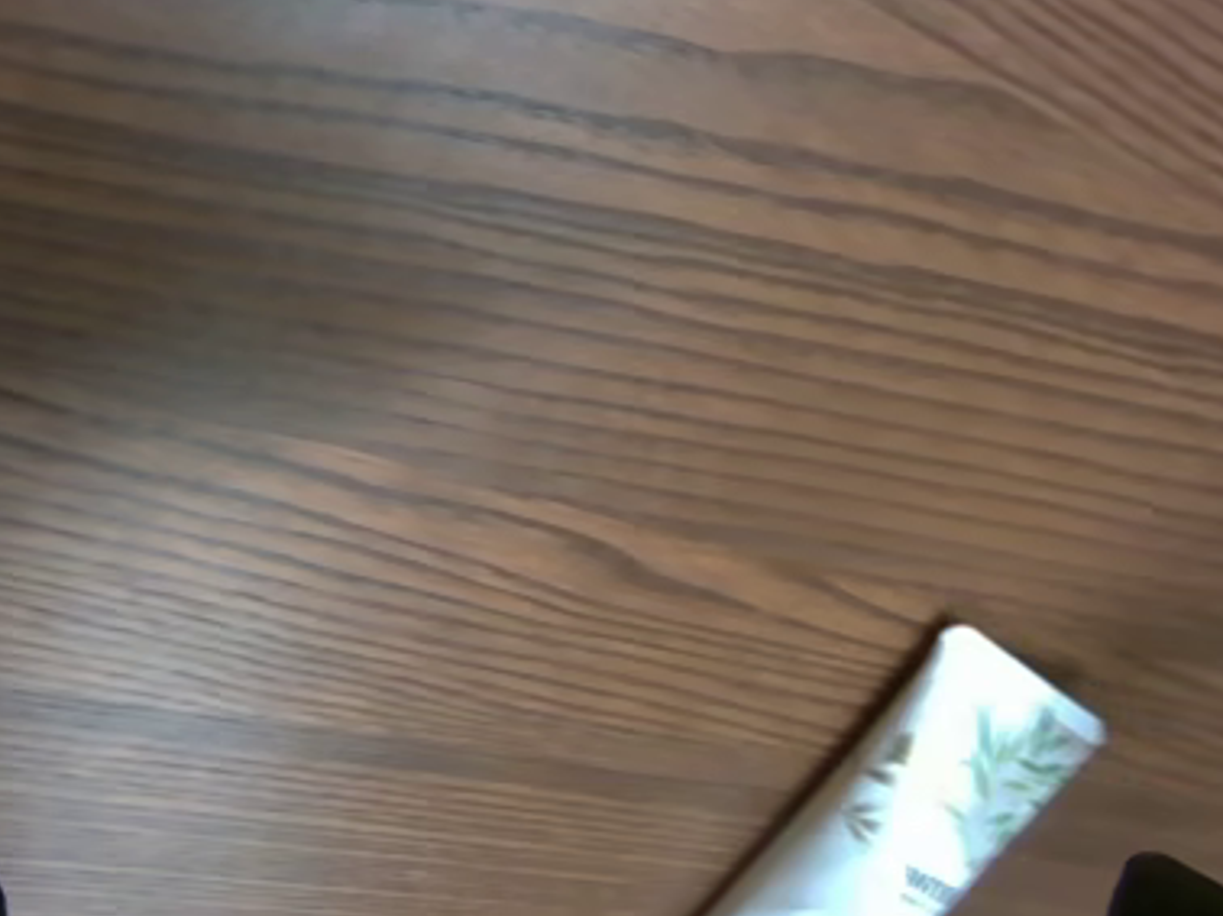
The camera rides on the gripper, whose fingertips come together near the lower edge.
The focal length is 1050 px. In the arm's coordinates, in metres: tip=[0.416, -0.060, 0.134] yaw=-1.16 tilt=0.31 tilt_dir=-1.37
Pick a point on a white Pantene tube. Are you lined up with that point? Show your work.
White Pantene tube: pixel (978, 742)
Spot straight below the gripper: (323, 370)
Offset right in the picture ≈ 0.180 m
Offset up in the picture ≈ -0.128 m
Picture right, in the arm's axes = (cos(yaw), sin(yaw)) = (cos(-1.16), sin(-1.16)) = (0.399, -0.917)
Picture up, in the arm's axes = (-sin(yaw), cos(yaw)) = (0.917, 0.399)
Move = offset right × picture right + offset up × picture up = 0.180 × (0.399, -0.917) + (-0.128) × (0.917, 0.399) = (-0.046, -0.216) m
New position = tip + move = (0.416, -0.060) + (-0.046, -0.216) = (0.370, -0.276) m
Length of the move = √((-0.046)² + (-0.216)²) = 0.221 m
Lined up (within 0.02 m)? 0.221 ≥ 0.02, so no
